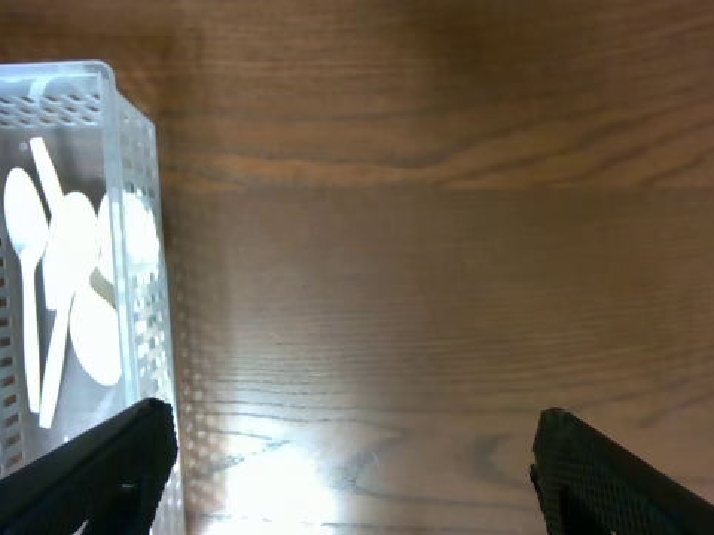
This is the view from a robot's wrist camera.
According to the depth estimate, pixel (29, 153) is 323 mm from the camera.
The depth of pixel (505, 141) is 343 mm.
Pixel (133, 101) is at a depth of 329 mm.
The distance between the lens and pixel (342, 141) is 338 mm.
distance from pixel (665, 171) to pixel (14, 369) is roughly 483 mm
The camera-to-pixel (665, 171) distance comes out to 349 mm.
